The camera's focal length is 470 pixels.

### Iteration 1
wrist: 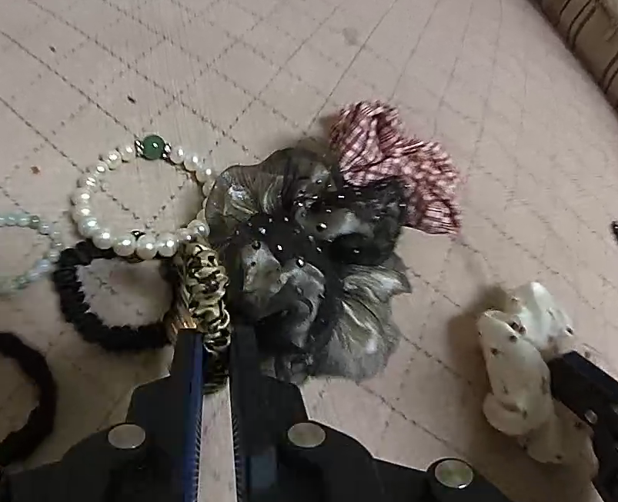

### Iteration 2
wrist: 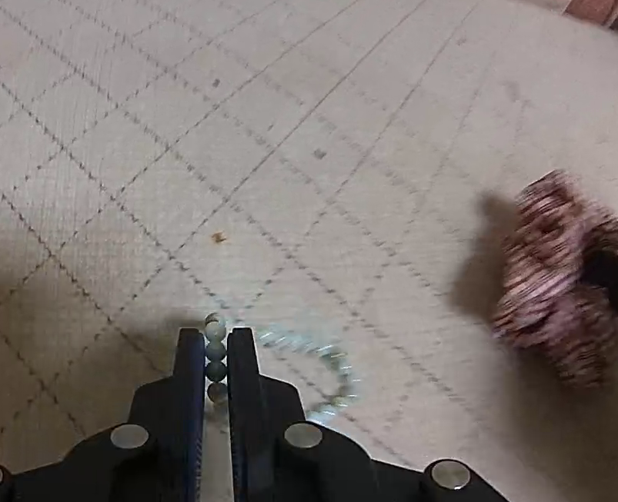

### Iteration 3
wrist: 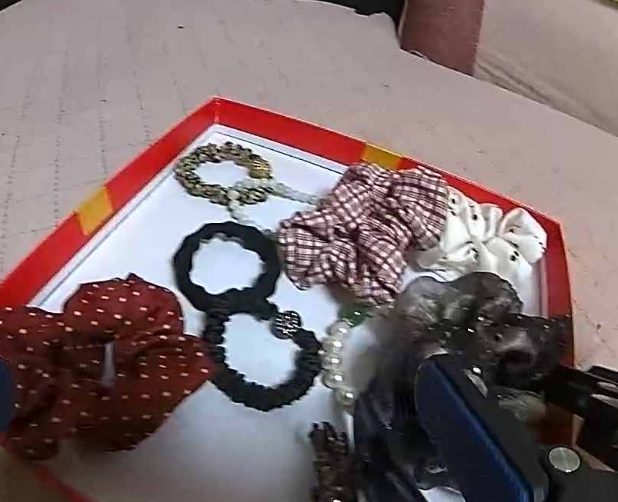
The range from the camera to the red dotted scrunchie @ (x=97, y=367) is 16.7 cm.
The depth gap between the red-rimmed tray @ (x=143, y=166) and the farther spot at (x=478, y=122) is 16.3 cm.
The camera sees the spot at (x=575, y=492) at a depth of 6.3 cm.
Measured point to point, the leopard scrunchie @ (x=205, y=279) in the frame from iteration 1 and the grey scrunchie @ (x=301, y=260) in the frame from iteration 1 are 4.8 cm apart.
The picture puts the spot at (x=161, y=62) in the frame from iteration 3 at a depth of 42.1 cm.
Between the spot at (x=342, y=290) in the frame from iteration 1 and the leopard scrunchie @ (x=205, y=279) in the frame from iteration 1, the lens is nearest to the leopard scrunchie @ (x=205, y=279) in the frame from iteration 1.
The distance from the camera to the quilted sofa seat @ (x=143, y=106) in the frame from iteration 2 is 20.2 cm.
